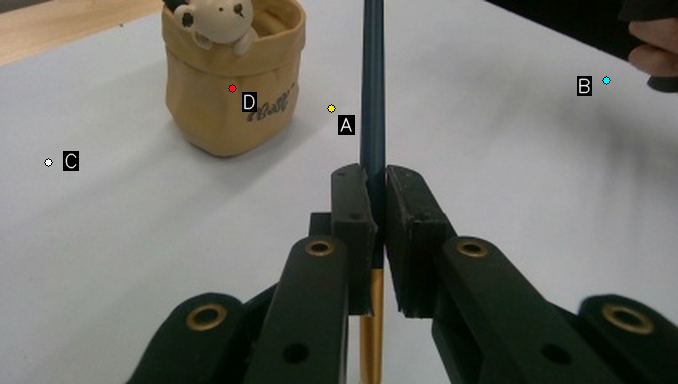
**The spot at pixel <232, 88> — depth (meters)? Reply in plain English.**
The camera sees the spot at pixel <232, 88> at a depth of 0.185 meters.

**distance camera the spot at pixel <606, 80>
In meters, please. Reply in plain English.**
Relative to the camera, the spot at pixel <606, 80> sits at a depth of 0.404 meters.

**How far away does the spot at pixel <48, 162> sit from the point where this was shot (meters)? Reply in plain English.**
The camera is separated from the spot at pixel <48, 162> by 0.196 meters.

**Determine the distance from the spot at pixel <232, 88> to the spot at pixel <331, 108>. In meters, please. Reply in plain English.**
Straight-line distance, the spot at pixel <232, 88> to the spot at pixel <331, 108>: 0.105 meters.

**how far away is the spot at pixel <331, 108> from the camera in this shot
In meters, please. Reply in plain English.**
Looking through the camera, the spot at pixel <331, 108> is about 0.276 meters away.

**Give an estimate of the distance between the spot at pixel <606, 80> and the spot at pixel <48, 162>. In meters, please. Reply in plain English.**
The real-world distance between the spot at pixel <606, 80> and the spot at pixel <48, 162> is approximately 0.535 meters.

